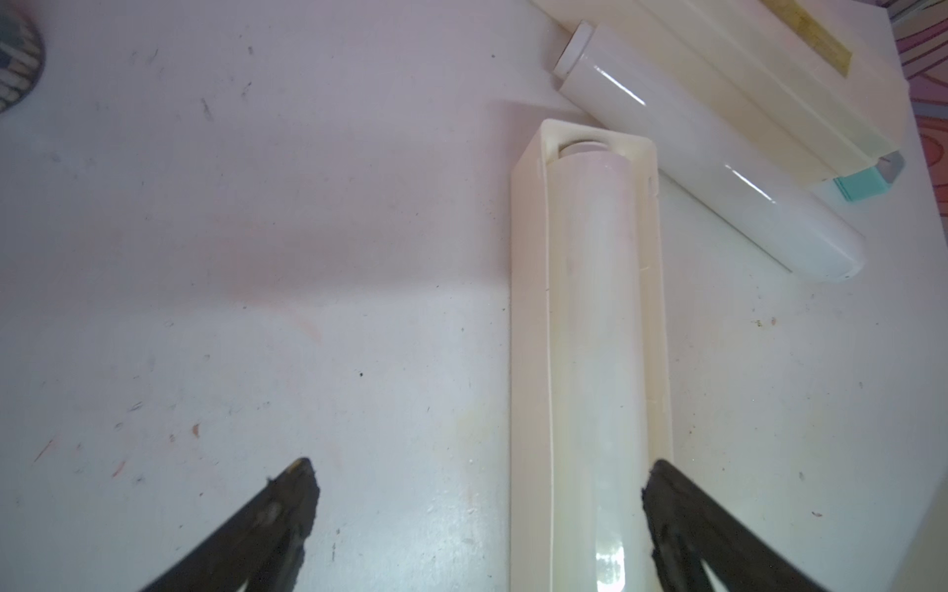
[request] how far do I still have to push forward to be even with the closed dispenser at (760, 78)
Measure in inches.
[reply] 10.2
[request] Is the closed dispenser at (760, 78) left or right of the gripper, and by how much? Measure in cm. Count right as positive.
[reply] +23.9
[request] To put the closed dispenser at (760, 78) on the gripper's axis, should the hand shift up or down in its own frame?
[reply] up
